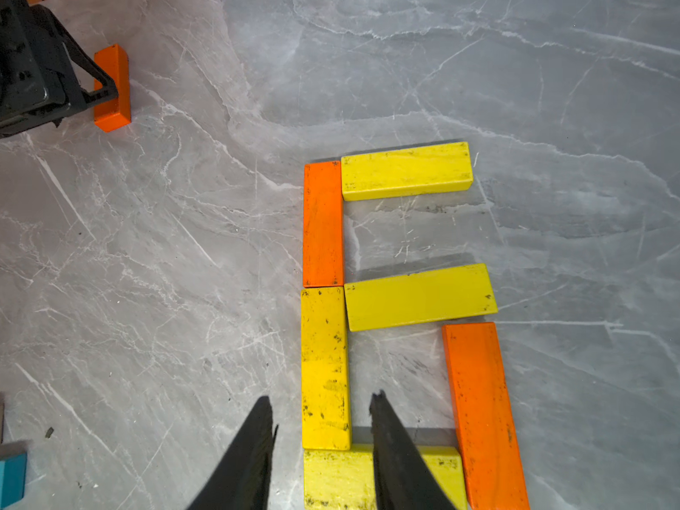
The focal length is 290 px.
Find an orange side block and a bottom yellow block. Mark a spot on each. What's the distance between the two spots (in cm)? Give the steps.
Orange side block: at (485, 427), depth ≈ 15.8 cm
Bottom yellow block: at (338, 473), depth ≈ 16.6 cm
Difference across the image ≈ 8.6 cm
Depth difference = 16.6 - 15.8 = 0.8 cm
Total distance = sqrt(difference across the image^2 + depth difference^2) = sqrt(8.6^2 + 0.8^2) = 8.6 cm
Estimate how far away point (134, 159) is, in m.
0.276
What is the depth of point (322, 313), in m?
0.191
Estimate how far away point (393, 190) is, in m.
0.205
